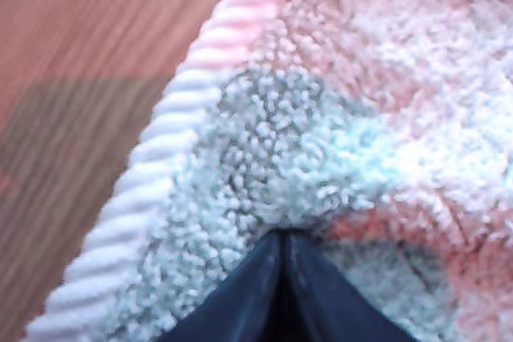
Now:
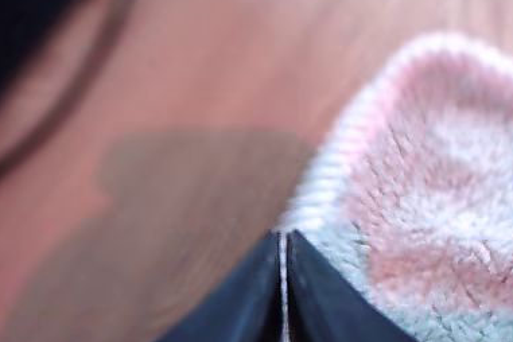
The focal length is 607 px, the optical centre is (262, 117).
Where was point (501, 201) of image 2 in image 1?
[466, 123]
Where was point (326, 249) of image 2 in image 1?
[181, 232]
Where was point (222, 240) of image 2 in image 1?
[30, 225]
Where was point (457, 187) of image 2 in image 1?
[393, 109]
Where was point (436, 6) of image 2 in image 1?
out of view
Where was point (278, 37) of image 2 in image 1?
out of view
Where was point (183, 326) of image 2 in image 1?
on the gripper
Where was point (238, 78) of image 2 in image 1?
out of view
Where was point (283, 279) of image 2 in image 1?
on the gripper
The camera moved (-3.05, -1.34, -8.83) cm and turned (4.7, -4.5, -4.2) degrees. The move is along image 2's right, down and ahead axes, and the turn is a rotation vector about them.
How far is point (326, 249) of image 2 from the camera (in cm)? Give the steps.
Same point in image 1: (181, 232)
Lens distortion: small
Without the rotation = (181, 232) rotated by (-4.7, 4.5, 4.2) degrees = (218, 279)
Parallax in x = 218 - 326 = -108 px
Pixels from centre = 218 - 262 = -44 px
Depth = (focal length · move right - pixels from centre · move ahead) / parallax = (607 · (-3.05) - (-44) · (-8.83)) / (-108) = (-1851.35 - 388.52) / (-108) = -2239.87 / (-108) = 20.7 cm
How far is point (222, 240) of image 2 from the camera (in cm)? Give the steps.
Same point in image 1: (30, 225)
Lens distortion: small
Without the rotation = (30, 225) rotated by (-4.7, 4.5, 4.2) degrees = (71, 258)
Parallax in x = 71 - 222 = -151 px
Pixels from centre = 71 - 262 = -191 px
Depth = (focal length · move right - pixels from centre · move ahead) / parallax = (607 · (-3.05) - (-191) · (-8.83)) / (-151) = (-1851.35 - 1686.53) / (-151) = -3537.88 / (-151) = 23.4 cm
